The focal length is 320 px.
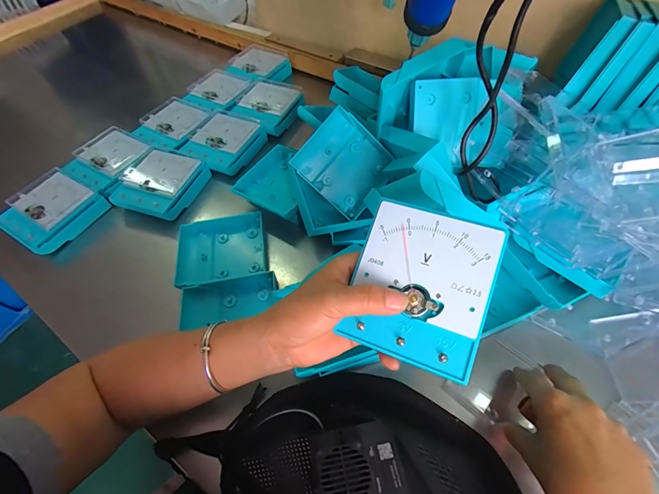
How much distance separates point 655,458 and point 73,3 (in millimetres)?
1440

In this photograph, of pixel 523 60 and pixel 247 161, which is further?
pixel 247 161

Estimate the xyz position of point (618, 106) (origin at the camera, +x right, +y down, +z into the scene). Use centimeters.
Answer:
(34.0, -16.5, 38.0)

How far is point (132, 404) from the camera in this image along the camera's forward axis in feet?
0.94

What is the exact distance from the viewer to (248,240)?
0.46 m

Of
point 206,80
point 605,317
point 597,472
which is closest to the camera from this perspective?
point 597,472

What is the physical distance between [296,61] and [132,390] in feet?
2.22

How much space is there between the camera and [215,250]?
454mm

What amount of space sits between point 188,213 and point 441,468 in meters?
0.46

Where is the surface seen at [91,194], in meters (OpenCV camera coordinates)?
(-0.350, -0.077, 0.474)

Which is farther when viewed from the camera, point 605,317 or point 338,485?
point 605,317

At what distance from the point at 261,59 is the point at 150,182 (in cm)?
38.6

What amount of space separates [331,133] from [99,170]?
1.237 ft

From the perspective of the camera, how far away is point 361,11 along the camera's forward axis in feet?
1.95

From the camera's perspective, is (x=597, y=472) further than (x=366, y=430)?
No

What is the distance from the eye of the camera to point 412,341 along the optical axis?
23.2 centimetres

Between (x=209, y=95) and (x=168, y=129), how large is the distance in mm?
111

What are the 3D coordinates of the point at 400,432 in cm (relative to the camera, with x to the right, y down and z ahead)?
(6.0, 15.6, 27.2)

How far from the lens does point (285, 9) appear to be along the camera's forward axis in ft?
2.29

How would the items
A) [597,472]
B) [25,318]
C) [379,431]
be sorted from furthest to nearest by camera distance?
[25,318] → [379,431] → [597,472]

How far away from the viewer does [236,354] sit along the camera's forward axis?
263mm

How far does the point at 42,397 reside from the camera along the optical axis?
0.894 ft

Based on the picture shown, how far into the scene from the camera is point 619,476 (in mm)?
212
